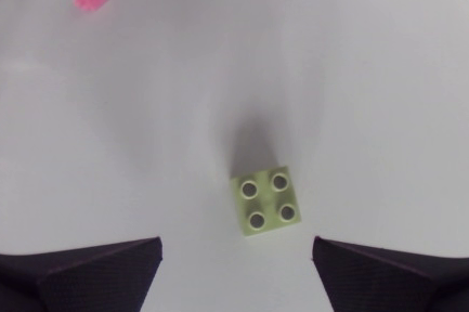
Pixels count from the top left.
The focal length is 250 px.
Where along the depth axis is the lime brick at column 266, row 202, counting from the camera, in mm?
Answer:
127
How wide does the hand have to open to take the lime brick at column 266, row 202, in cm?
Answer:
3.2
